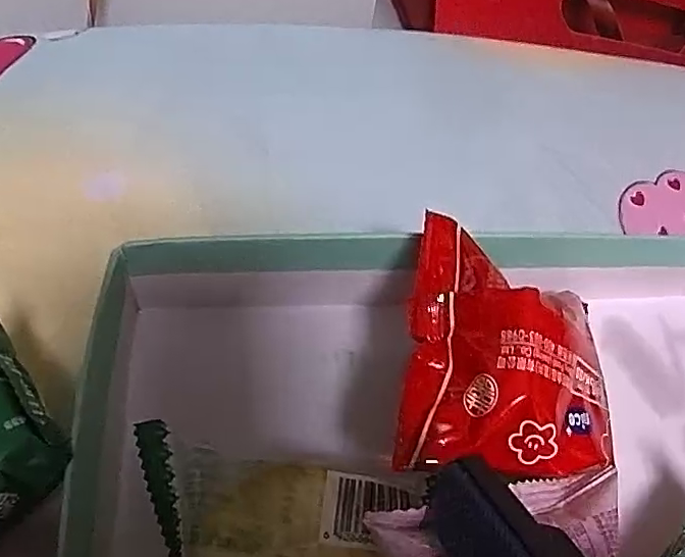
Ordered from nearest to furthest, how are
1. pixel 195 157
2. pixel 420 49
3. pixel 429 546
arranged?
pixel 429 546 < pixel 195 157 < pixel 420 49

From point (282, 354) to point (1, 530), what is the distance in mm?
95

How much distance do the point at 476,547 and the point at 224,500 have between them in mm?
67

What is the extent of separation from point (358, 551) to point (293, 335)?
74mm

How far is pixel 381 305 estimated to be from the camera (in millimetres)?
201

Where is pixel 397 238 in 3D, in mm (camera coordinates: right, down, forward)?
(16, -12, 184)

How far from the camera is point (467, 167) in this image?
0.25m

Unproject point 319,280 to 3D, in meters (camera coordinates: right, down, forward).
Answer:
(-0.007, 0.000, 0.190)

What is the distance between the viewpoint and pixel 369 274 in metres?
0.19

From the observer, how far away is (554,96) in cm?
29.0

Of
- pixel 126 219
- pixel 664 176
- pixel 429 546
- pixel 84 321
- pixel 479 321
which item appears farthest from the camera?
pixel 664 176

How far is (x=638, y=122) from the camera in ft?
0.95

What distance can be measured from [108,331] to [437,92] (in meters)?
0.19

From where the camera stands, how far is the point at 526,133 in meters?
0.27

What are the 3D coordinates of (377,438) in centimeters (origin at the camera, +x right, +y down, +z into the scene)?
(1.1, 4.5, 17.6)

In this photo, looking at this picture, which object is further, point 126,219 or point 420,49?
point 420,49

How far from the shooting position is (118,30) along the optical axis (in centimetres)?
27.3

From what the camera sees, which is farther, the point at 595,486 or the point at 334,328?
the point at 334,328

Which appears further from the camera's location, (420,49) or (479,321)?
(420,49)

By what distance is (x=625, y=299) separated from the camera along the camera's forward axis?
21.8 centimetres

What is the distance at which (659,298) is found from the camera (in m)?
0.22

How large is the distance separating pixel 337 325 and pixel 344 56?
0.476ft

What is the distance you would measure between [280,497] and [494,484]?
0.188ft
